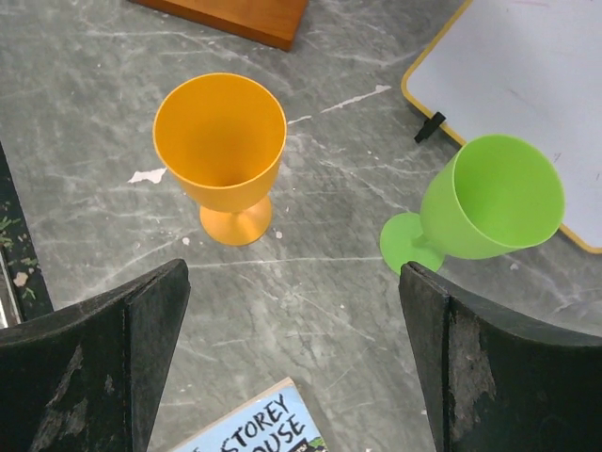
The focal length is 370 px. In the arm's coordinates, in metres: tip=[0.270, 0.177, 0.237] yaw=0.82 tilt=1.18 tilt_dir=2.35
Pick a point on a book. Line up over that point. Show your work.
Book: pixel (275, 423)
Going straight down, the gripper lands at: (278, 307)
Offset right in the image ≈ -0.001 m
Offset up in the image ≈ -0.100 m
Image right, in the arm's axes = (cos(yaw), sin(yaw)) = (cos(0.82), sin(0.82)) = (0.682, 0.731)
Image up, in the arm's axes = (-sin(yaw), cos(yaw)) = (-0.731, 0.682)
Move = offset right × image right + offset up × image up = -0.001 × (0.682, 0.731) + (-0.100) × (-0.731, 0.682) = (0.072, -0.069) m
Target = tip + move = (0.270, 0.177) + (0.072, -0.069) = (0.342, 0.108) m
Length of the move = √(0.072² + (-0.069)²) = 0.100 m
Already lined up (within 0.02 m)? 0.100 ≥ 0.02, so no
